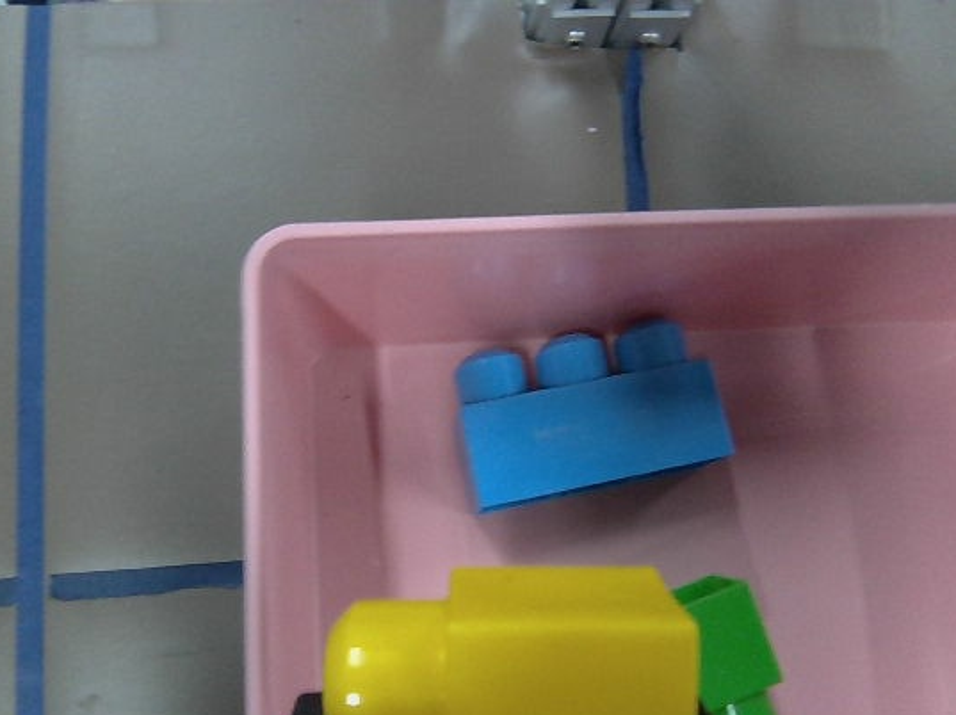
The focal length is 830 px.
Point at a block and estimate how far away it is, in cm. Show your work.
Location: (597, 425)
Endpoints: (464, 436), (715, 382)
Apparent span = √((715 - 464)² + (436 - 382)²) = 257 px
True span ≈ 9.5 cm
Depth = focal length · true span / apparent span = 830 · 9.5 / 257 = 30.7 cm
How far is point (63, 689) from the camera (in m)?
0.308
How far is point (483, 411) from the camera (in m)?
0.298
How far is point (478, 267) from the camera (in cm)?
26.0
